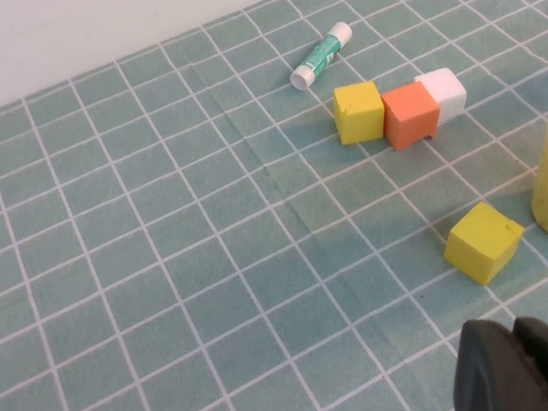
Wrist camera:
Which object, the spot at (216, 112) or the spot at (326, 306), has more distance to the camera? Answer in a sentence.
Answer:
Of the two, the spot at (216, 112) and the spot at (326, 306), the farther is the spot at (216, 112).
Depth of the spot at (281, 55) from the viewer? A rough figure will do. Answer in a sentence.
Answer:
Relative to the camera, the spot at (281, 55) sits at a depth of 57 cm.
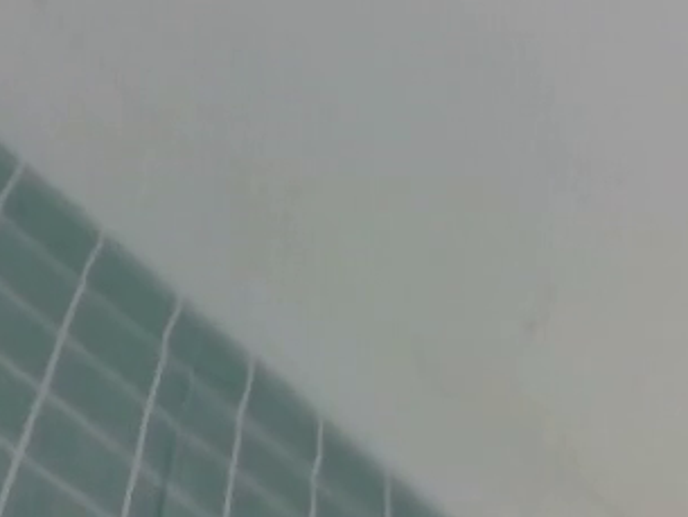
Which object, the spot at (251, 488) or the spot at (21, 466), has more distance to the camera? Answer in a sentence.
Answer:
Of the two, the spot at (251, 488) and the spot at (21, 466), the farther is the spot at (251, 488).
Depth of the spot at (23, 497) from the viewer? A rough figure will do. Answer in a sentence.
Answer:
Relative to the camera, the spot at (23, 497) sits at a depth of 46 cm.
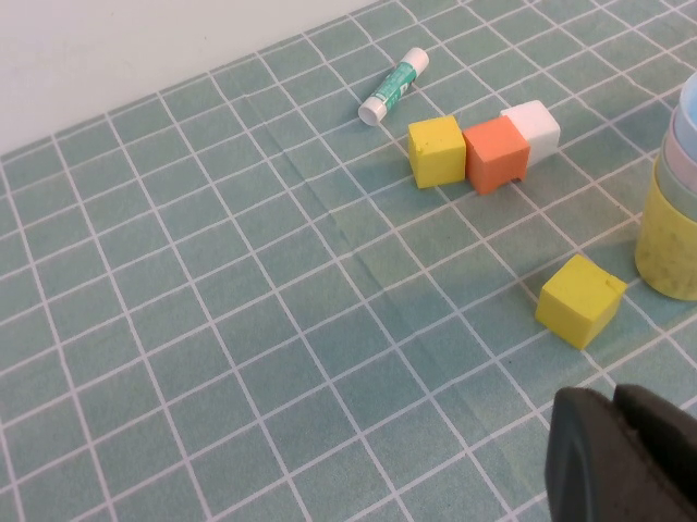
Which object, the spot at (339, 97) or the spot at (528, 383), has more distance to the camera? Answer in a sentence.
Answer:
Of the two, the spot at (339, 97) and the spot at (528, 383), the farther is the spot at (339, 97).
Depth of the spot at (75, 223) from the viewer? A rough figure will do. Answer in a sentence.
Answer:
Relative to the camera, the spot at (75, 223) sits at a depth of 50 cm.
